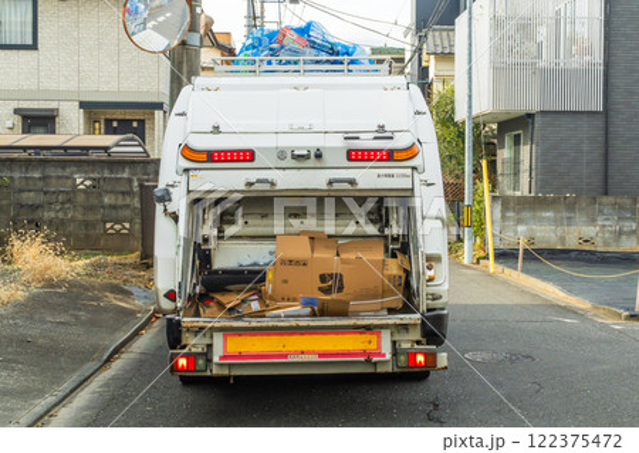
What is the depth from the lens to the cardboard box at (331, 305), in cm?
595.3
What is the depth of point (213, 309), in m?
6.375
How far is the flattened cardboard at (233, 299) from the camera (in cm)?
650.0
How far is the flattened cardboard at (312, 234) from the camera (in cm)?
669.5
